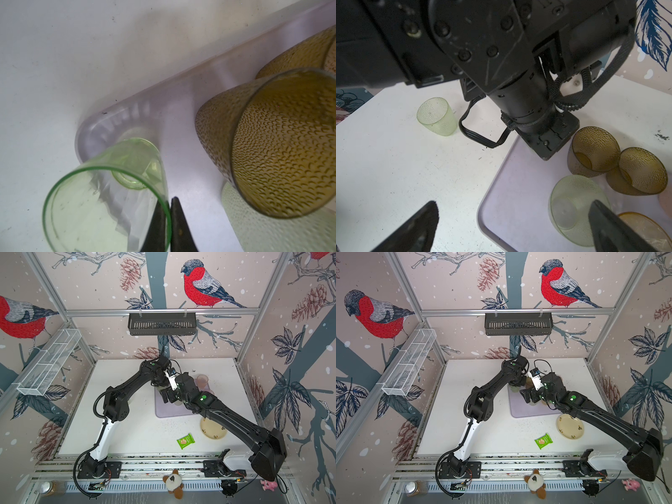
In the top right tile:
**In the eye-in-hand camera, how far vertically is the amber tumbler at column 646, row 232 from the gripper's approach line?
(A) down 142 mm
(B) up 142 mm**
(A) down 142 mm

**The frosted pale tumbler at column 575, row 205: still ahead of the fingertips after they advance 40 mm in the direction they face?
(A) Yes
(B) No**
(A) Yes

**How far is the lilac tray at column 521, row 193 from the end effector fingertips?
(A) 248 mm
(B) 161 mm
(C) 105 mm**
(A) 248 mm

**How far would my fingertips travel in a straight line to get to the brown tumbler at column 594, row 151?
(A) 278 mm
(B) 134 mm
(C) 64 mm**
(A) 278 mm

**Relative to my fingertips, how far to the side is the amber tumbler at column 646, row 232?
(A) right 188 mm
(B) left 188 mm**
(A) right 188 mm

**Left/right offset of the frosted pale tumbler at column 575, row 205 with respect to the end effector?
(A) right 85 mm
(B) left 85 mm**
(A) right 85 mm

